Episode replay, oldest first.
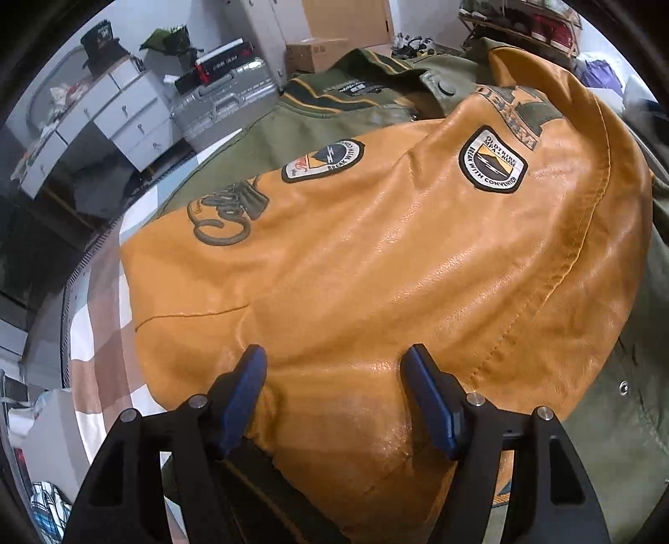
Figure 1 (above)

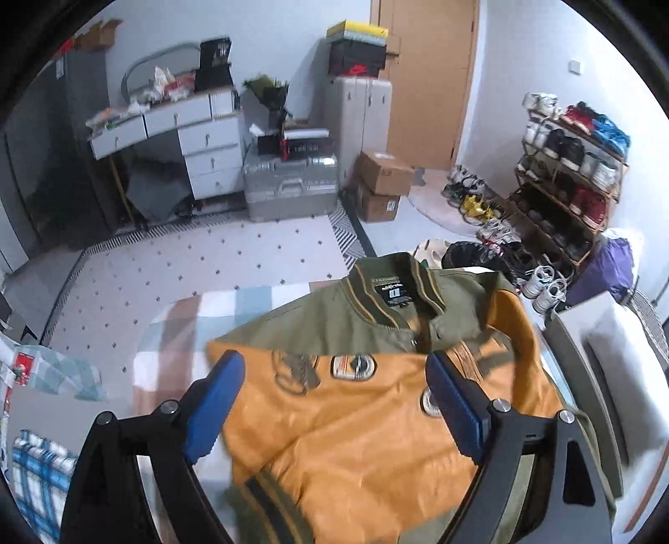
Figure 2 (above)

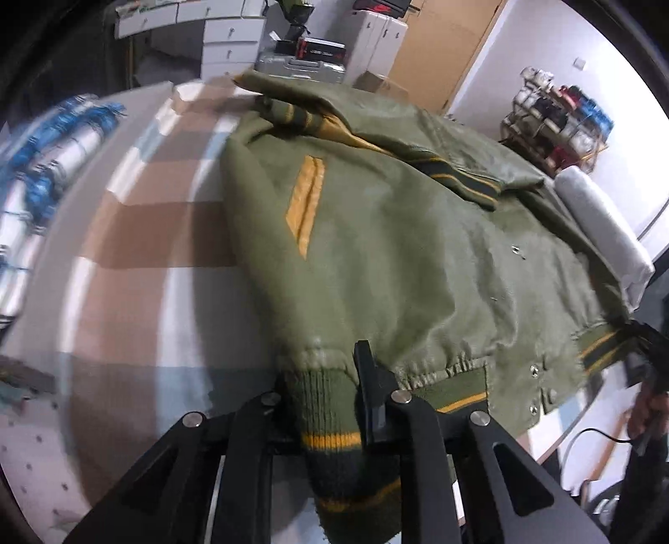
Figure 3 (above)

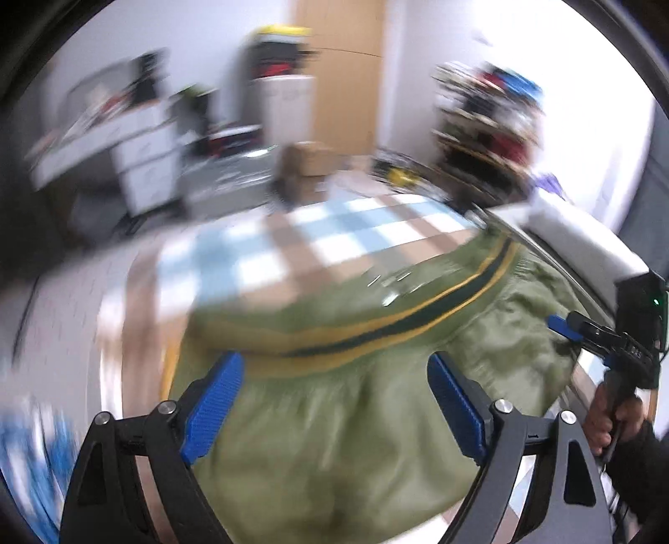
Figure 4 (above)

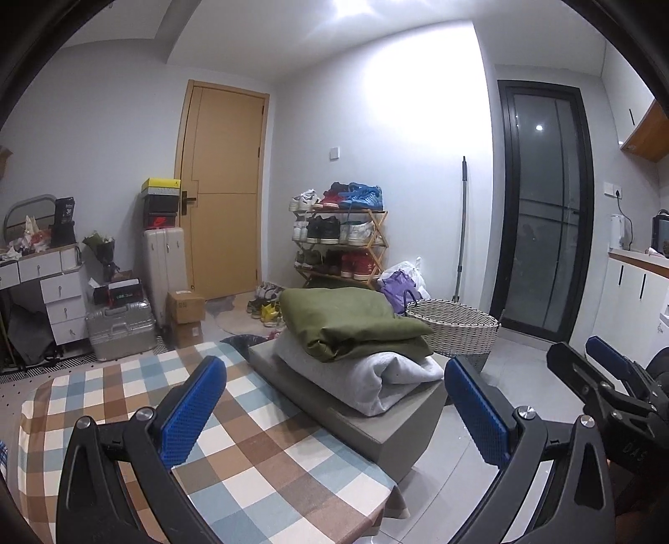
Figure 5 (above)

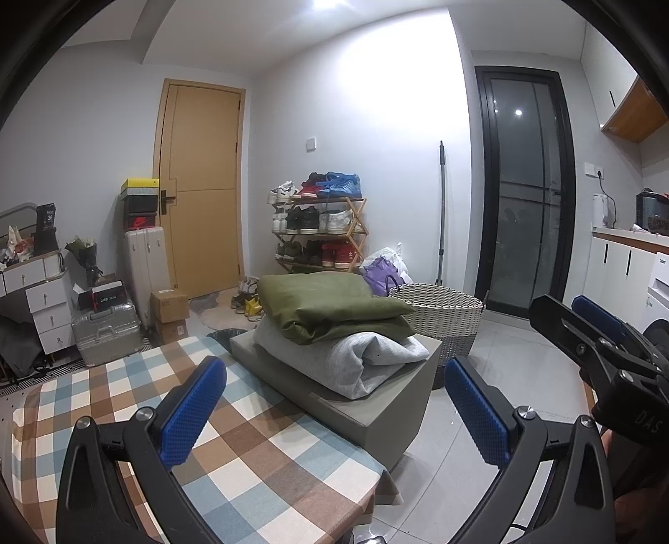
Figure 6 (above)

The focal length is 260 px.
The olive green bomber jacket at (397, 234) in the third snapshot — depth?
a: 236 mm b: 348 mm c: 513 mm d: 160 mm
d
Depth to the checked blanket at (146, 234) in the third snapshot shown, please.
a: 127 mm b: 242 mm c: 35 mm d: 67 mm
a
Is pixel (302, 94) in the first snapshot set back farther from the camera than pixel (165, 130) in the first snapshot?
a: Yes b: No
b
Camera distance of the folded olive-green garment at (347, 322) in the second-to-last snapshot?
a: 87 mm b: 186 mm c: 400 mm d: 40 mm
c
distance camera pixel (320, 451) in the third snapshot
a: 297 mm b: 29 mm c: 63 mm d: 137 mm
c
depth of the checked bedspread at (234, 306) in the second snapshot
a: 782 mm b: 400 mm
b
